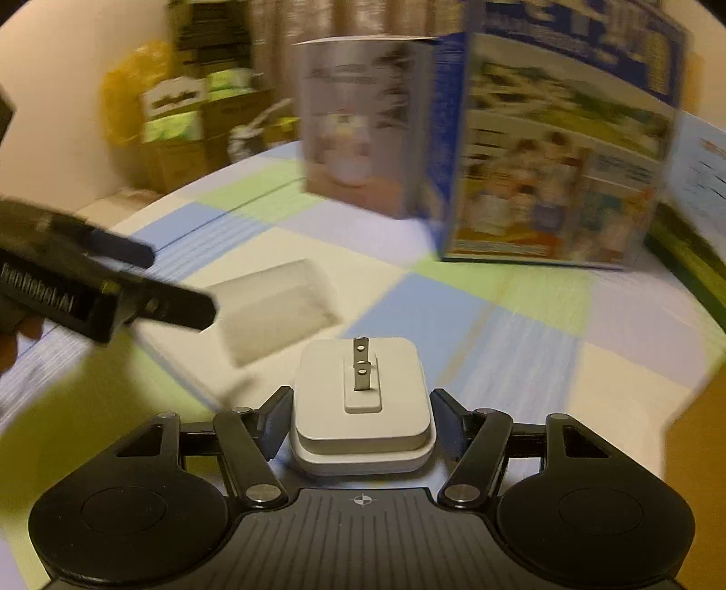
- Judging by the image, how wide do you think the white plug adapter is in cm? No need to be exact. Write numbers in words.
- five centimetres
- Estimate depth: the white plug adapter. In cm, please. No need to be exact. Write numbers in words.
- twelve centimetres
